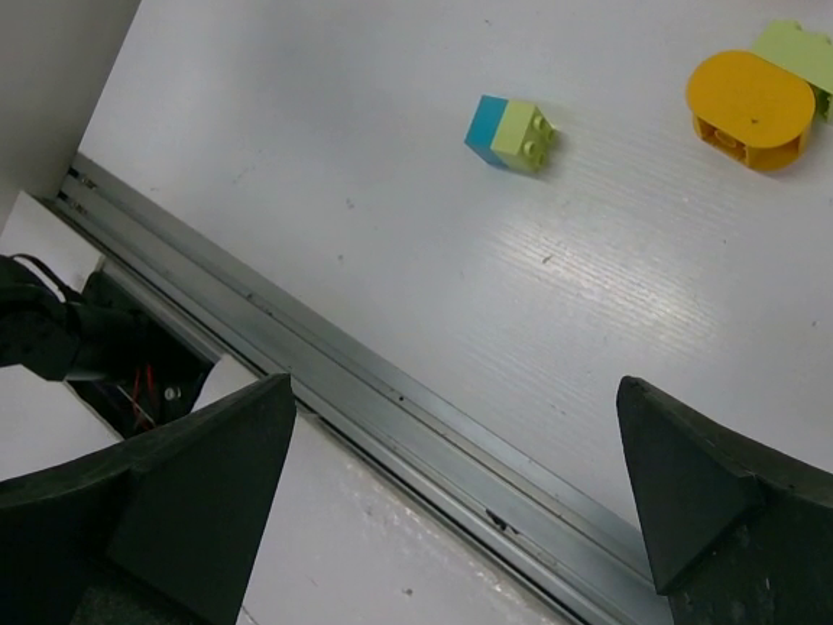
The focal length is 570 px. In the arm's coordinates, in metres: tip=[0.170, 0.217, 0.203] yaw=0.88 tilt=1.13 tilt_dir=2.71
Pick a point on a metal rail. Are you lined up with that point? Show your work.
Metal rail: pixel (573, 551)
Where the gripper would land, going straight down: (627, 410)
Error right in the picture ~ -0.034 m
Error up in the picture ~ -0.078 m
Picture right, in the arm's axes = (cos(yaw), sin(yaw)) = (cos(0.88), sin(0.88)) = (0.637, 0.771)
Picture up, in the arm's axes = (-sin(yaw), cos(yaw)) = (-0.771, 0.637)
Move = error right * picture right + error up * picture up = -0.034 * (0.637, 0.771) + (-0.078) * (-0.771, 0.637) = (0.038, -0.076) m
New position = tip + move = (0.170, 0.217) + (0.038, -0.076) = (0.208, 0.141) m
Length of the move = sqrt(0.038**2 + (-0.076)**2) = 0.085 m
Lined up (within 0.02 m)? 0.085 >= 0.02, so no
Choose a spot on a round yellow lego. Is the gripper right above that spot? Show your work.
Round yellow lego: pixel (754, 110)
Where the gripper would land, going straight down: (627, 410)
Error right in the picture ~ 0.077 m
Error up in the picture ~ 0.142 m
Picture right, in the arm's axes = (cos(yaw), sin(yaw)) = (cos(0.88), sin(0.88)) = (0.637, 0.771)
Picture up, in the arm's axes = (-sin(yaw), cos(yaw)) = (-0.771, 0.637)
Move = error right * picture right + error up * picture up = 0.077 * (0.637, 0.771) + 0.142 * (-0.771, 0.637) = (-0.060, 0.150) m
New position = tip + move = (0.170, 0.217) + (-0.060, 0.150) = (0.110, 0.367) m
Length of the move = sqrt((-0.060)**2 + 0.150**2) = 0.162 m
Lined up (within 0.02 m)? 0.162 >= 0.02, so no
